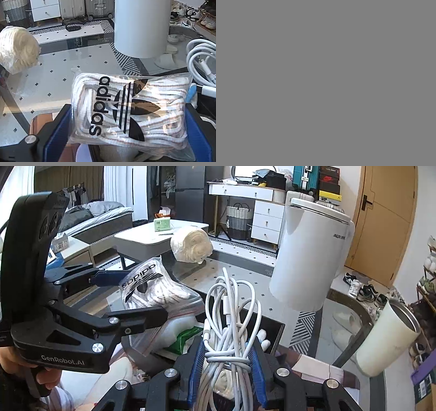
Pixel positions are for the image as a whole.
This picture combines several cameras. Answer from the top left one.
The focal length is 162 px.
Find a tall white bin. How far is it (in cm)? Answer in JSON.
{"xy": [142, 9], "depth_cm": 33.1}
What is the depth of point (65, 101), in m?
0.257
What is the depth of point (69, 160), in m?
0.165
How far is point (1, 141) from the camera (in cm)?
17.4
